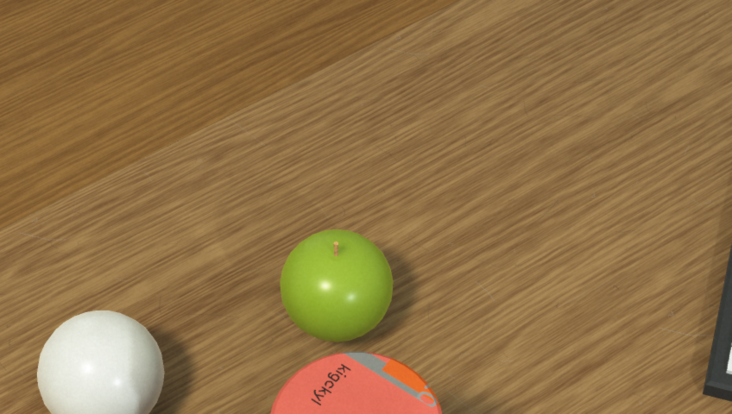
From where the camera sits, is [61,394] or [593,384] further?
[593,384]

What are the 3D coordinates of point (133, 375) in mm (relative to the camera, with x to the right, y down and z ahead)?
(-120, 87, 800)

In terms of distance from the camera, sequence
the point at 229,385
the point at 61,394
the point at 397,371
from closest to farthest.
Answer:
the point at 397,371 < the point at 61,394 < the point at 229,385

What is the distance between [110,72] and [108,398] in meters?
1.271

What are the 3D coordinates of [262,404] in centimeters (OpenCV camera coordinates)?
(-5.7, 10.9, 85.2)

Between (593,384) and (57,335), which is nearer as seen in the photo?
(57,335)

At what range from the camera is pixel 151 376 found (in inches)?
31.85

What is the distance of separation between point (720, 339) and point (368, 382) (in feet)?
0.808

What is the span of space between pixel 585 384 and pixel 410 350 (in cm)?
10.0

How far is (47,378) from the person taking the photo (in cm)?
80.1

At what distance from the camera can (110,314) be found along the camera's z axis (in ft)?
2.683

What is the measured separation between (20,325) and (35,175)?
41.49 inches

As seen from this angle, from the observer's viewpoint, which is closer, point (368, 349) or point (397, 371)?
point (397, 371)

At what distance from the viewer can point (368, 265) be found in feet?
2.773

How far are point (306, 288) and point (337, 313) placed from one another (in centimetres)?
2.2

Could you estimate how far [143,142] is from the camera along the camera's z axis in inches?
76.58

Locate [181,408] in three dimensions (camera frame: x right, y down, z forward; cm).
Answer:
(-10.1, 11.1, 85.1)

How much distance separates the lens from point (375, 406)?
709 mm

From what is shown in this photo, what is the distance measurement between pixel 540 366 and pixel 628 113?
20.3 cm

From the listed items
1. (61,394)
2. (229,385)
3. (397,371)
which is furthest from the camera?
(229,385)

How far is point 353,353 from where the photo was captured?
28.63 inches

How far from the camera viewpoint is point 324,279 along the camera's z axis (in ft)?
2.748

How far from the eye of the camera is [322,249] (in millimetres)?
847
